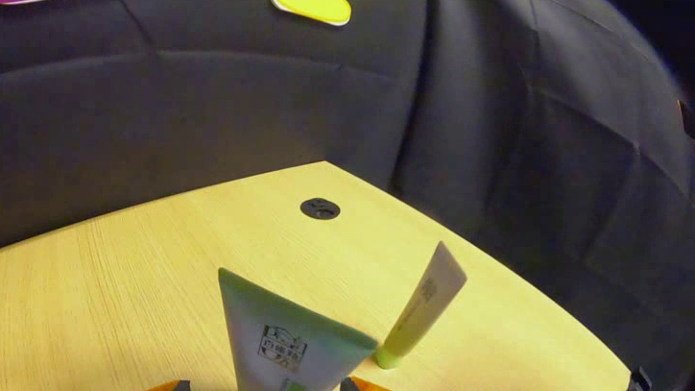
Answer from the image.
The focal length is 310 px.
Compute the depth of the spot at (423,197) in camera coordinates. 76.5 cm
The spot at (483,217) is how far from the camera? 70.4 cm
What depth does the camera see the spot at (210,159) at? 37.4 cm
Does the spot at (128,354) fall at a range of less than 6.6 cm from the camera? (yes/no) no
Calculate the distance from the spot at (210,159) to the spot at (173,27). 20.5 cm
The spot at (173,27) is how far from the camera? 24.2 cm
